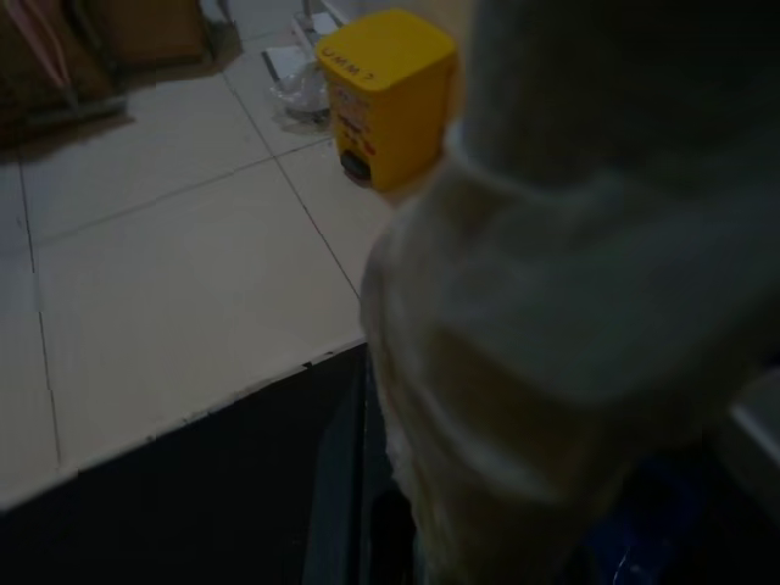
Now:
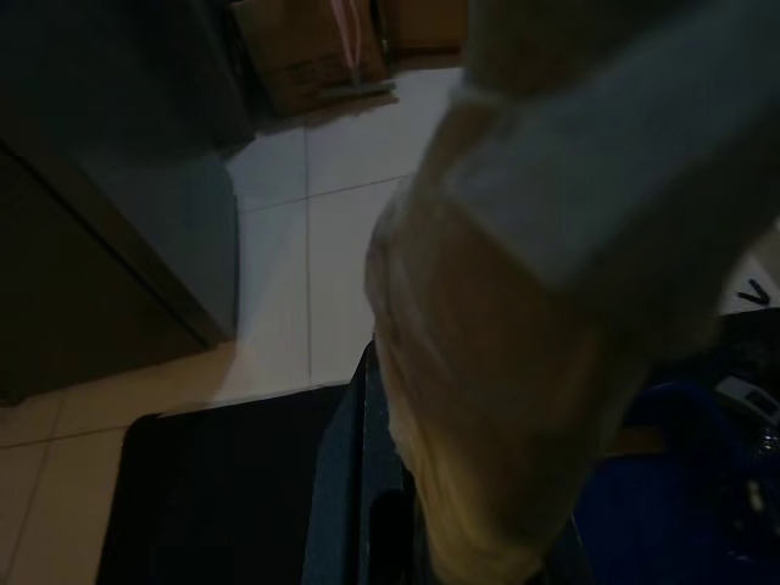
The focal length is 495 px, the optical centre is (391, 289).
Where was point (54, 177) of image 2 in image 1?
out of view
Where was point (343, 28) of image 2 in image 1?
[33, 40]
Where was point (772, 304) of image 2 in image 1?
hidden
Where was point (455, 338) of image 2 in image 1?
on the gripper
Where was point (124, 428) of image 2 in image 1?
out of view
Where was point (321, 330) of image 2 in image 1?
[68, 404]
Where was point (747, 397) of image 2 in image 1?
hidden
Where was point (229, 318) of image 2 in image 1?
out of view
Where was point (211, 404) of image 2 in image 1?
out of view
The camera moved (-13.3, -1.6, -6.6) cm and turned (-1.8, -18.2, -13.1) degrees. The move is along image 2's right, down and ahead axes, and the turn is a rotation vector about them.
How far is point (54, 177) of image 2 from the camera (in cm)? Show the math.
Same point in image 1: out of view, so can't triangulate
Depth ~ 60.6 cm
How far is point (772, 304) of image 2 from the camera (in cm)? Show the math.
Same point in image 1: hidden, so can't triangulate
Depth ~ 85.5 cm
